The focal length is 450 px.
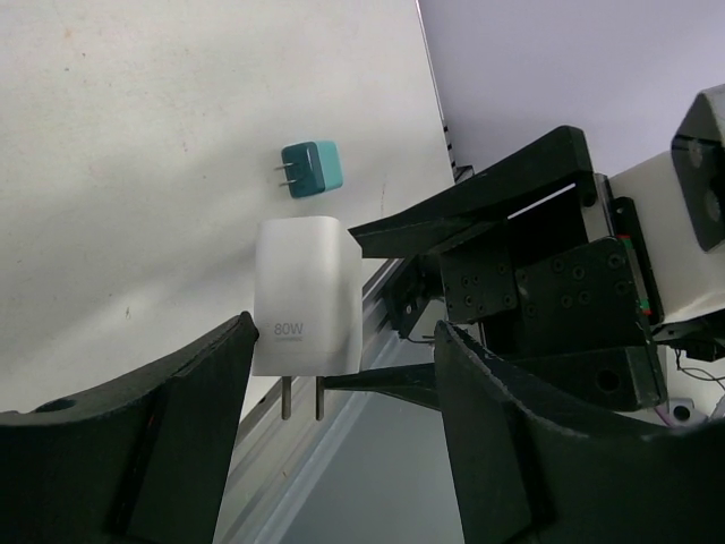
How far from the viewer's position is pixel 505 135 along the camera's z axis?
0.71 metres

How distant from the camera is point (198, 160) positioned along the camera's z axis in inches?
11.25

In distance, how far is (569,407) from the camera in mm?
77

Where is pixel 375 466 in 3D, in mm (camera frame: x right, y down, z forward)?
(15, 195, 451)

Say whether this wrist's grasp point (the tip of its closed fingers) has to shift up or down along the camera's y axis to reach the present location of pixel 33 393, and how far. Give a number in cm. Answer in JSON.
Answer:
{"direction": "down", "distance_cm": 3.7}

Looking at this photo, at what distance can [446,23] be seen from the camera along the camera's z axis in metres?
0.67

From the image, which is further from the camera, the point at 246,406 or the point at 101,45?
the point at 246,406

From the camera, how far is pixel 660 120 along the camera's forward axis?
0.60 m

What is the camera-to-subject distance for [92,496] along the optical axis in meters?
0.06

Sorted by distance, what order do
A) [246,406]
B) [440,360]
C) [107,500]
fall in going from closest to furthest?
[107,500], [440,360], [246,406]

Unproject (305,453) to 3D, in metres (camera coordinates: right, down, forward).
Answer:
(-0.045, 0.145, 0.358)

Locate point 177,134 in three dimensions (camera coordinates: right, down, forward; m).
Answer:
(-0.113, -0.087, 0.272)

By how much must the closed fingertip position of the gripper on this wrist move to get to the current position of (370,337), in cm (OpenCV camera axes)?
(1.6, 4.6, 30.7)

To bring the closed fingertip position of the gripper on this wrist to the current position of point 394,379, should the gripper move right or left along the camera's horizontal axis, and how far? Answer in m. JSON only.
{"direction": "right", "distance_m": 0.020}

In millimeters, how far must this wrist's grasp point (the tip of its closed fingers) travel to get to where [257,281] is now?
35

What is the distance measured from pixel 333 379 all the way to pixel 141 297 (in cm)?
13.2

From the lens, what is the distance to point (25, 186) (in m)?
0.20

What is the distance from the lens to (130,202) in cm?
24.5

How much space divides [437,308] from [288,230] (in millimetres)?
443

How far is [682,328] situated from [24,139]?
0.33 meters

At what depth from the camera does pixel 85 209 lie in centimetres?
22.4

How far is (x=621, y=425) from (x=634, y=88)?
689 mm

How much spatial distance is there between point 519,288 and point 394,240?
59mm

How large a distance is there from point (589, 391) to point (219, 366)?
122mm

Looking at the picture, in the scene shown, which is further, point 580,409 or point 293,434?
point 293,434

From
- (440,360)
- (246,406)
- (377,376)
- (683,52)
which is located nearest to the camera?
(440,360)

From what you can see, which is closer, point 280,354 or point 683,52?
point 280,354
